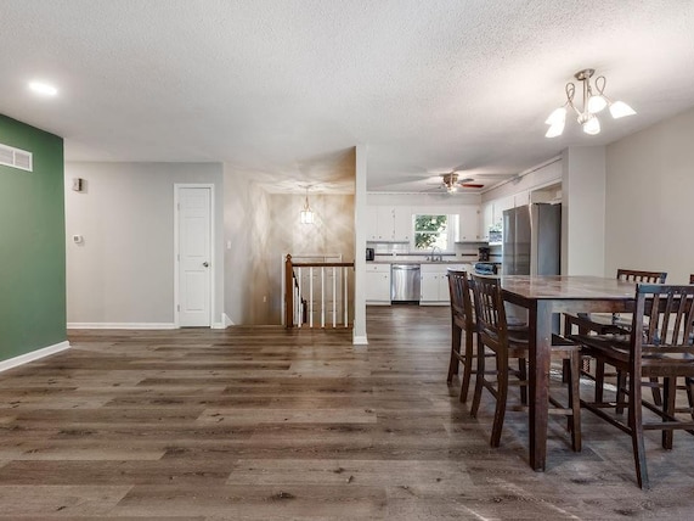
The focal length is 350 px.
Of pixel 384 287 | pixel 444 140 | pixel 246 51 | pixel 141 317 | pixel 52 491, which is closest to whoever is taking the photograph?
pixel 52 491

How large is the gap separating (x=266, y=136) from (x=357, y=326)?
95.7 inches

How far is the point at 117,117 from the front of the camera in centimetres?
337

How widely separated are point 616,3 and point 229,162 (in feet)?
14.8

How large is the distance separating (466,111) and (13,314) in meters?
4.77

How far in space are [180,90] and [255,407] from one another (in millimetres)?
2498

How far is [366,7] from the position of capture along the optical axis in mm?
1847

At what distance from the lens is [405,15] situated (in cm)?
190

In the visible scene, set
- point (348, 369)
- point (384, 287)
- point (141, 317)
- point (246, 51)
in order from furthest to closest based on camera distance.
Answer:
point (384, 287), point (141, 317), point (348, 369), point (246, 51)

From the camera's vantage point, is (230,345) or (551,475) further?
(230,345)

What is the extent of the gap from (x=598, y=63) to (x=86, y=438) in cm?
402

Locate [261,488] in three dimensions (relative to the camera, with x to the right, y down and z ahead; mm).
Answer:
(-400, 1073, 1654)

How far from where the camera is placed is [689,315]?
5.44ft

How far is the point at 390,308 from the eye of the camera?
6.71 metres

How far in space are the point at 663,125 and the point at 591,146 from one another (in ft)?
2.81

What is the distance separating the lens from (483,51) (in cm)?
223

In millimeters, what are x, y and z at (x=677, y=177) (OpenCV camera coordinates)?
(3127, -786, 3286)

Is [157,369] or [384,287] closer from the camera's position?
[157,369]

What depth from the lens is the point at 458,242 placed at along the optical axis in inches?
288

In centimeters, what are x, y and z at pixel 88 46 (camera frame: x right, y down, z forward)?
(-162, -133, 221)

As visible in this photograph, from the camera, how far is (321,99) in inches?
115

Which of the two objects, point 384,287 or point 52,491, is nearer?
point 52,491

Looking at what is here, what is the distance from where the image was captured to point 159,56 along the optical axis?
231 cm
